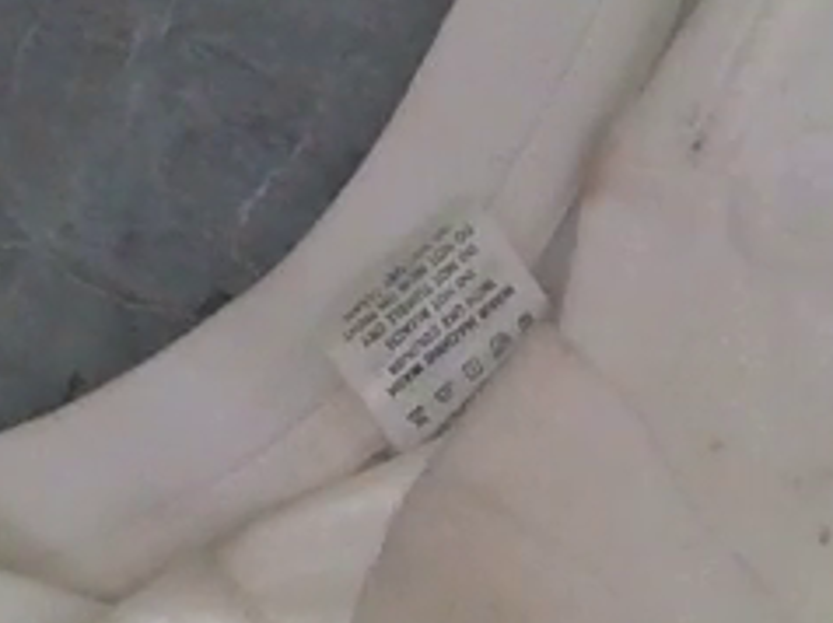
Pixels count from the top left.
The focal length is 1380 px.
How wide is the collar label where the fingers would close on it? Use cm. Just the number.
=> 2.9
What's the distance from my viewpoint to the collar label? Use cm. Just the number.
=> 19.1
